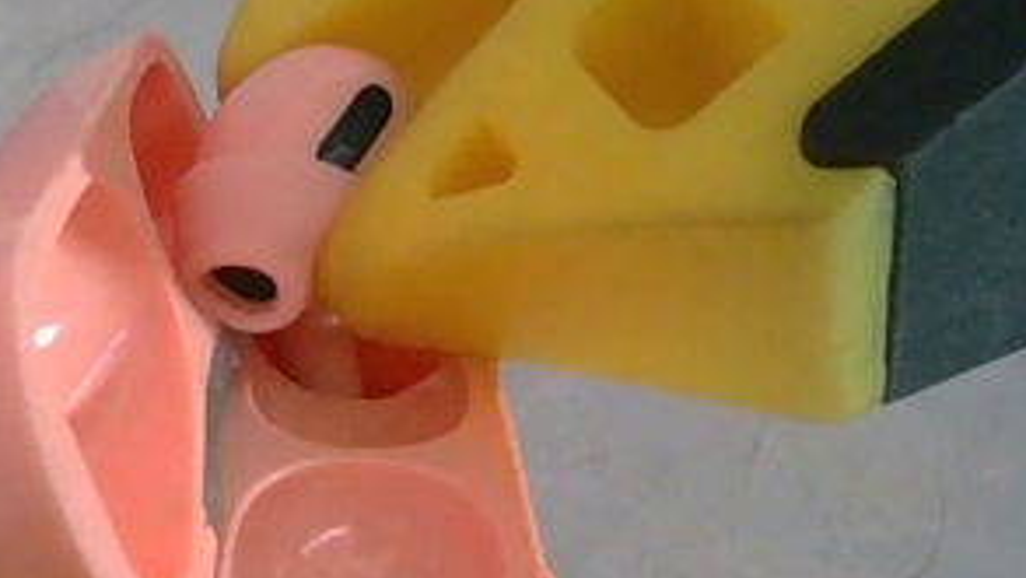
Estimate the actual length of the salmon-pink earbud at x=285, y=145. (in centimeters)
2.0 cm.
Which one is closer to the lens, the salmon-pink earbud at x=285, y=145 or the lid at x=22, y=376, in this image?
The lid.
